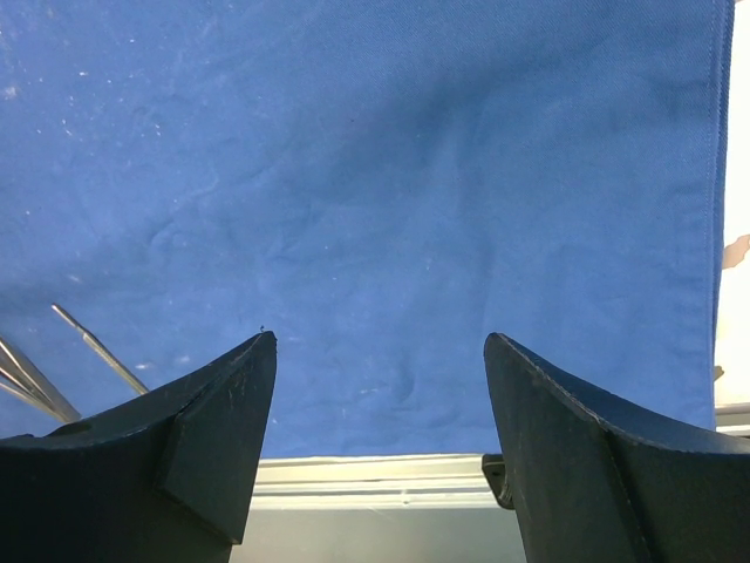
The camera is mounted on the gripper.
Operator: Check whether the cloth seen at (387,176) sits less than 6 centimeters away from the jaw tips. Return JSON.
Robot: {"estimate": false}
